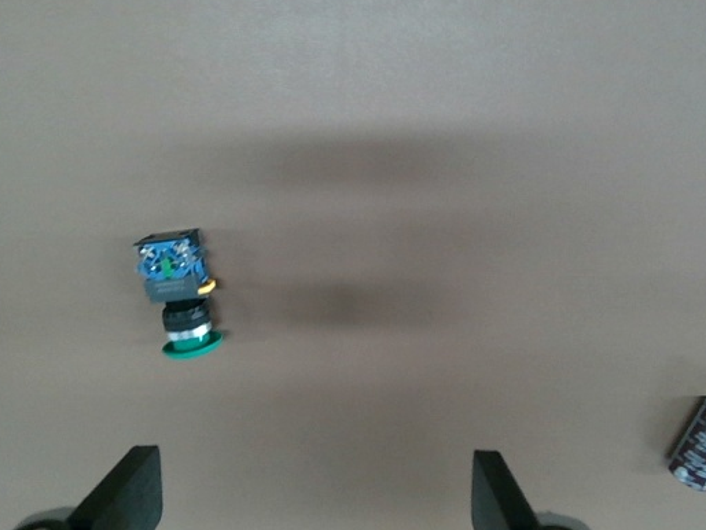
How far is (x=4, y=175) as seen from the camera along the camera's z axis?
1.096ft

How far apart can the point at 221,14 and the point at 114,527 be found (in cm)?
27.4

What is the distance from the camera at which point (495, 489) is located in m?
0.124

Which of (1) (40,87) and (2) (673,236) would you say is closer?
(1) (40,87)

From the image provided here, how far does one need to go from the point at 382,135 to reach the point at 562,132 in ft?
0.359

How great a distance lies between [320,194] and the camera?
33.6cm

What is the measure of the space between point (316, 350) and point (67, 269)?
0.574ft

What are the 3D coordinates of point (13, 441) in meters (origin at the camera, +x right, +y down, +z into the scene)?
(-0.256, 0.133, 0.397)

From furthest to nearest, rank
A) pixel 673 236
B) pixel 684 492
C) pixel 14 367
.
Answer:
pixel 684 492
pixel 14 367
pixel 673 236

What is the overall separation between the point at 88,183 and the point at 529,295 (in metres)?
0.295

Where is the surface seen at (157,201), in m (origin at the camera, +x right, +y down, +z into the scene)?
(-0.124, -0.041, 0.339)

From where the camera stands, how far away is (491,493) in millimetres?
125

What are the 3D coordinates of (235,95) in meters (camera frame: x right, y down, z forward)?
(-0.070, -0.101, 0.318)

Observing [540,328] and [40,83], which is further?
[540,328]

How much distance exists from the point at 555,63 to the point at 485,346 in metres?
0.186

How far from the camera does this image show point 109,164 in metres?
0.332

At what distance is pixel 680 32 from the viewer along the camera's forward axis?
0.303 m

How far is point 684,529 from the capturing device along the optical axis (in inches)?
16.43

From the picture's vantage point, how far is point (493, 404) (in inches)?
15.05

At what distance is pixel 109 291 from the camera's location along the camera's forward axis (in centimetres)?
35.9

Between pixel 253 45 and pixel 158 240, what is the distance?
0.423ft

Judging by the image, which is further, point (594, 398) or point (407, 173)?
point (594, 398)

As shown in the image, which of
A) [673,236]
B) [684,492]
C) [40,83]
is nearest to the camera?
[40,83]
